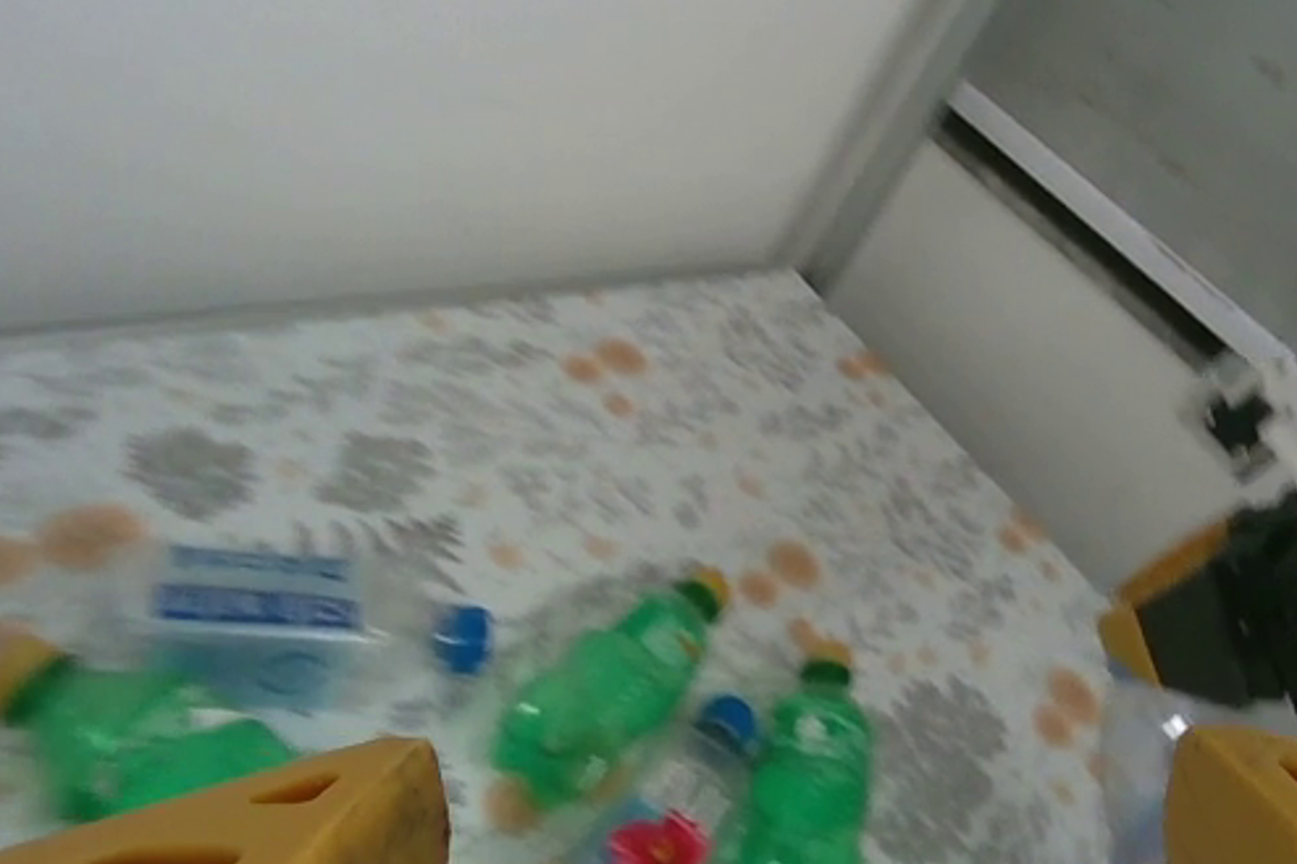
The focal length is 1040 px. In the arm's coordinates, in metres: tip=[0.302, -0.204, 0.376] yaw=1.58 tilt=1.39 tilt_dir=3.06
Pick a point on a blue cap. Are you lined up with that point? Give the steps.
Blue cap: pixel (466, 623)
Going straight down, the gripper lands: below the image
Gap right in the image ≈ -0.014 m
Gap up in the image ≈ 0.268 m
Image right, in the arm's axes = (cos(yaw), sin(yaw)) = (cos(1.58), sin(1.58)) = (-0.009, 1.000)
Image up, in the arm's axes = (-sin(yaw), cos(yaw)) = (-1.000, -0.009)
Move = gap right × image right + gap up × image up = -0.014 × (-0.009, 1.000) + 0.268 × (-1.000, -0.009) = (-0.268, -0.016) m
Goal = tip + move = (0.302, -0.204) + (-0.268, -0.016) = (0.034, -0.220) m
Distance to move = √((-0.268)² + (-0.016)²) = 0.268 m
Lined up (within 0.02 m)? 0.268 ≥ 0.02, so no
